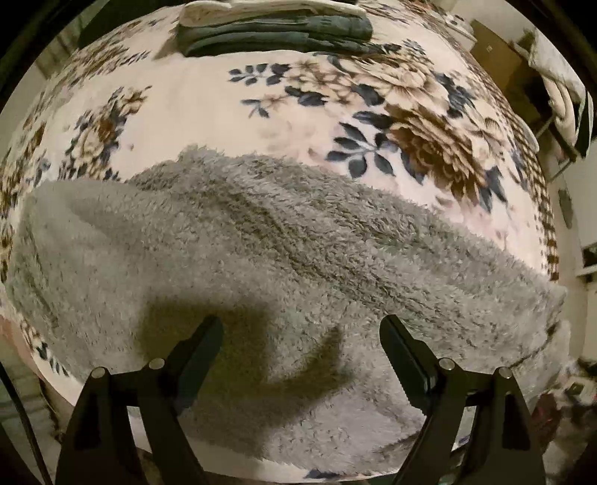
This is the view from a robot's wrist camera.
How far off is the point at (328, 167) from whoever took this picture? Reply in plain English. Somewhere near 19.7cm.
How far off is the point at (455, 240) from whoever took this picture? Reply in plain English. Somewhere near 18.4cm.
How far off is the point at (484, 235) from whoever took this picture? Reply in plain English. Somewhere near 20.0cm.
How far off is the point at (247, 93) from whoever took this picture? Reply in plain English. Somewhere near 21.2cm.
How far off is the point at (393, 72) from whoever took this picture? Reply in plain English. Somewhere near 24.3cm.
